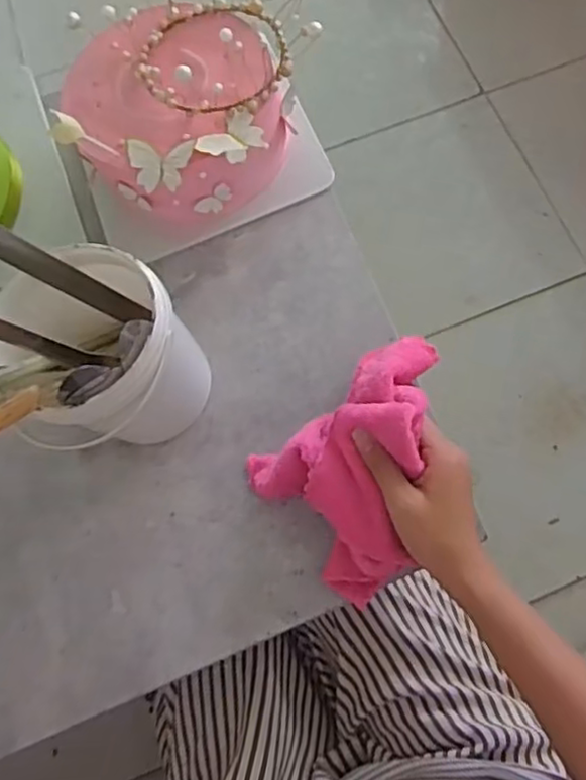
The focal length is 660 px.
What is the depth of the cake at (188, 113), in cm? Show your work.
Opposite edges: (58, 112), (285, 112)
Real size: about 19.6 cm
Size in pixels = 285 - 58 = 227 px
Distance from the camera = focal length * real size / size in pixels = 660 * 19.6 / 227 = 57.0 cm
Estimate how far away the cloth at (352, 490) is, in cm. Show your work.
Opposite edges: (257, 495), (430, 343)
Real size: about 16.0 cm
Size in pixels = sqrt((430 - 257)^2 + (495 - 343)^2) = 230 px
Distance from the camera = focal length * real size / size in pixels = 660 * 16.0 / 230 = 45.9 cm
